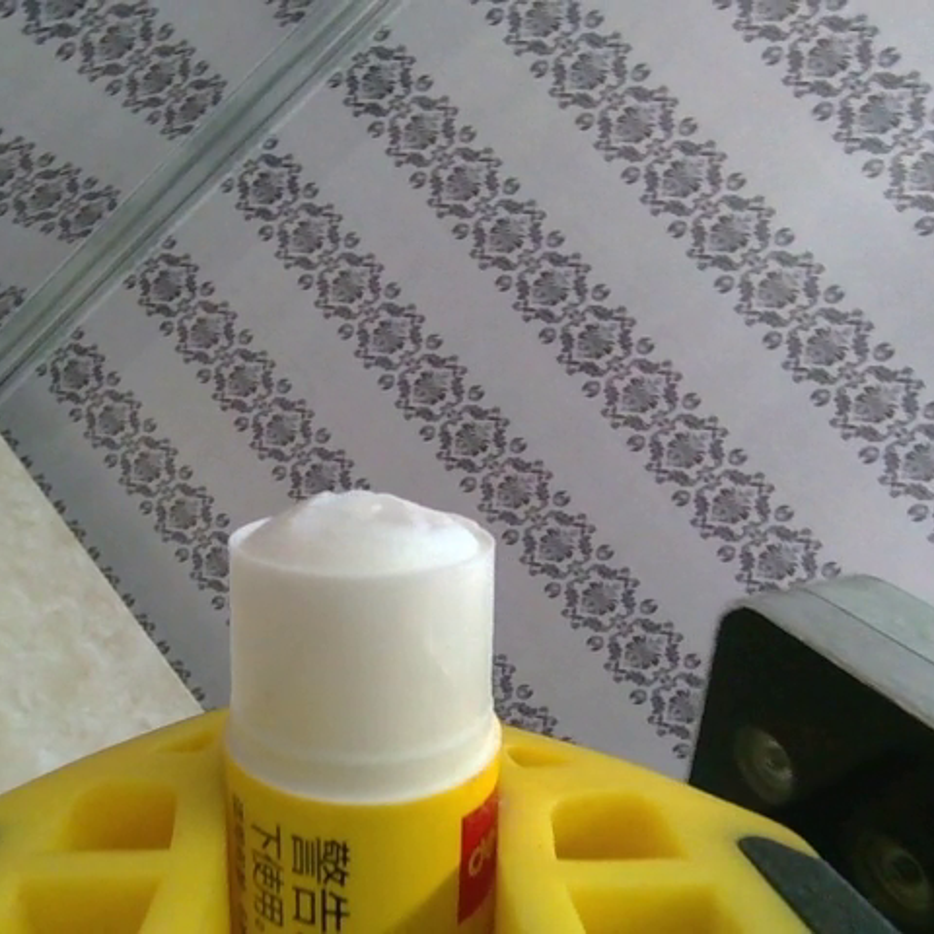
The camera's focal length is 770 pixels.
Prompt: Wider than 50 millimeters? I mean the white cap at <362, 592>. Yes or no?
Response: no

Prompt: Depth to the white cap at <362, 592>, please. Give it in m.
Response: ~0.057 meters

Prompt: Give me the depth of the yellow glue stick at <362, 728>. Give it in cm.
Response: ~5.8 centimeters

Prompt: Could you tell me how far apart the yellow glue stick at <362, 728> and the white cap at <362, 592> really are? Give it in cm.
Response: ~1.0 centimeters

